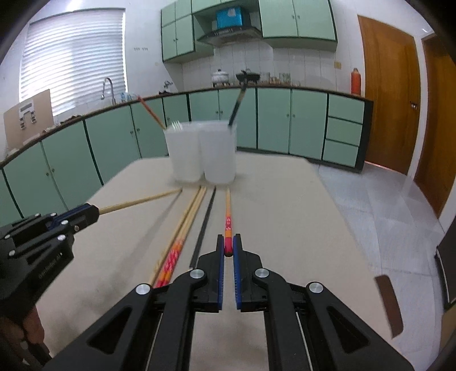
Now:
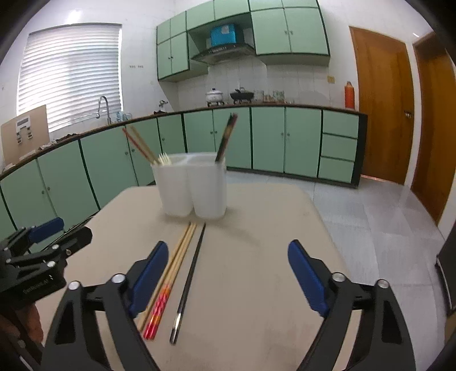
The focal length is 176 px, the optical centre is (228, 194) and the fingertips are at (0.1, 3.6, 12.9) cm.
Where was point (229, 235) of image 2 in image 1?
[239, 197]
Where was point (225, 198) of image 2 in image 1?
[234, 165]
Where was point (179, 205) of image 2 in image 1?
[190, 170]
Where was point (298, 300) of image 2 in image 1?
[310, 256]
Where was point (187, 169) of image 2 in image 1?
[199, 134]
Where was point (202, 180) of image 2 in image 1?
[214, 145]
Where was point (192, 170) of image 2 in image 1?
[204, 135]
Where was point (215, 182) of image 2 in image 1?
[226, 147]
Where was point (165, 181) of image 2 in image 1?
[176, 147]
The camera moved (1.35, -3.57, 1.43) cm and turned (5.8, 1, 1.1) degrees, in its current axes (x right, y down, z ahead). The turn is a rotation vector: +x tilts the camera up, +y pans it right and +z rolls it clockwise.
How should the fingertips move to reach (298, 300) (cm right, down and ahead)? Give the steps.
Same point in image 1: (310, 256)
Lens distortion: too large to triangulate
Estimated depth ≈ 18.1 cm
Right of the camera ≈ 9.0 cm
Down from the camera ≈ 13.5 cm
Offset = (right, down, depth) − fingertips = (9.0, 13.5, 18.1) − (0.1, 3.6, 12.9) = (8.9, 9.9, 5.2) cm
Between the fingers? no
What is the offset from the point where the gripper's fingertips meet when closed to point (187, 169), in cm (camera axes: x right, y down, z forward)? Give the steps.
Same point in image 1: (199, 134)
Lens distortion: too large to triangulate
Estimated depth ≈ 31.4 cm
Right of the camera ≈ -7.6 cm
Down from the camera ≈ -4.6 cm
Offset = (right, down, depth) − fingertips = (-7.6, -4.6, 31.4) − (0.1, 3.6, 12.9) = (-7.7, -8.2, 18.5) cm
Between the fingers? no
